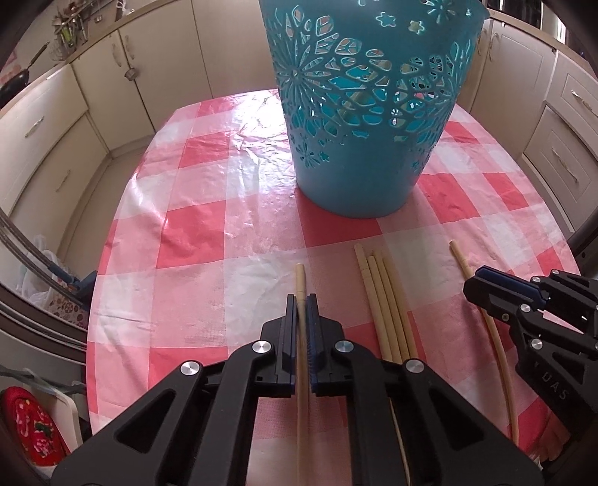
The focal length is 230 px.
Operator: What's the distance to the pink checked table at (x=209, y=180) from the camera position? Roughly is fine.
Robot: It's roughly 204 millimetres from the lens.
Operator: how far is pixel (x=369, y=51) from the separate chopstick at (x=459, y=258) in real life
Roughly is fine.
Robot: Around 157 millimetres.
